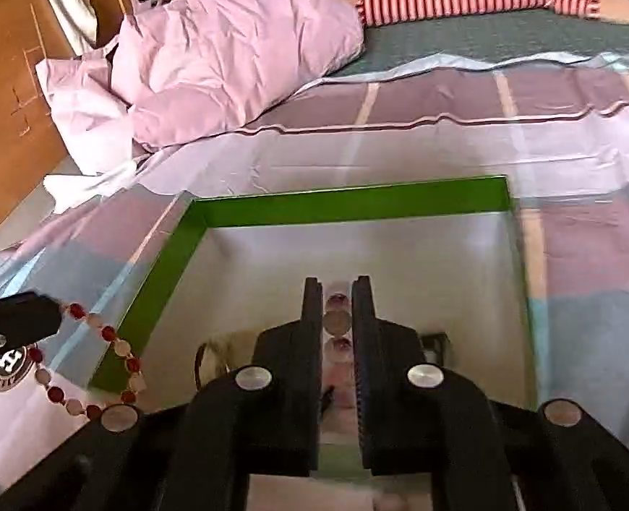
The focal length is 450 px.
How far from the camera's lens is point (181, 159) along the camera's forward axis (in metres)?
0.61

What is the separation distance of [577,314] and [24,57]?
2.773 ft

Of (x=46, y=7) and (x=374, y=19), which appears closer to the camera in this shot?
(x=46, y=7)

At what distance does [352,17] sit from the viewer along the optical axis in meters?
0.69

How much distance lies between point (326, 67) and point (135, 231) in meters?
0.41

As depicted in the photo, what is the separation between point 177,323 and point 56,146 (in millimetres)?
525

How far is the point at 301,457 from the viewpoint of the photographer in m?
0.08

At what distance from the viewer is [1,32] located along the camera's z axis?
0.53 metres

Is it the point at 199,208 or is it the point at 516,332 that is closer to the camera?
the point at 516,332

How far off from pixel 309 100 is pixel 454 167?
0.30 meters

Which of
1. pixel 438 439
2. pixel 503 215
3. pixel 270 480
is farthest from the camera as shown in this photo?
pixel 503 215

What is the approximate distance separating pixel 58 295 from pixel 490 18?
91.5cm

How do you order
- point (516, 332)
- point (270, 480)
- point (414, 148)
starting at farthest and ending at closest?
point (414, 148) → point (516, 332) → point (270, 480)

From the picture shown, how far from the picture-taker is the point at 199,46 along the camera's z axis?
24.62 inches

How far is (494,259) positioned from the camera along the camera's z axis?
0.35m

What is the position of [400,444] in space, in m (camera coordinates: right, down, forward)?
(0.015, 0.035, 0.075)

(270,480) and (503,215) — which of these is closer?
(270,480)

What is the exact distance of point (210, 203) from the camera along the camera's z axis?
396 mm

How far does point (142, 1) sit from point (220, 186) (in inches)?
22.30

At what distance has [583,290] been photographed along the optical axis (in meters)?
0.30

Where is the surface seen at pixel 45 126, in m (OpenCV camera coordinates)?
(-0.479, -0.206, 0.660)

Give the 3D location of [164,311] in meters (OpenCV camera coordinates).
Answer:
(-0.125, 0.050, 0.357)

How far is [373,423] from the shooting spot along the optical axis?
7.9 centimetres
